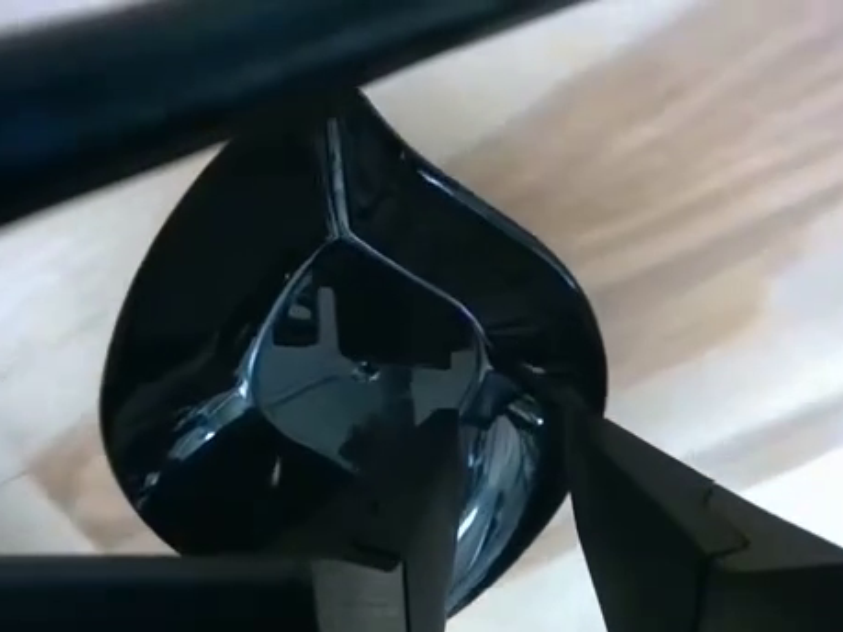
Query: Need depth of the black plate seen at 331,349 from the camera.
Result: It's roughly 10.7 cm from the lens.
Query: Compute the lateral displacement of the black plate seen at 331,349 from the center of the fingertips.
Result: Roughly 3.4 cm left for the black plate seen at 331,349.
Query: Tell me whether the black plate seen at 331,349 is above or below the gripper axis in the wrist view, and how far.
Result: 1.7 cm up relative to the gripper axis.
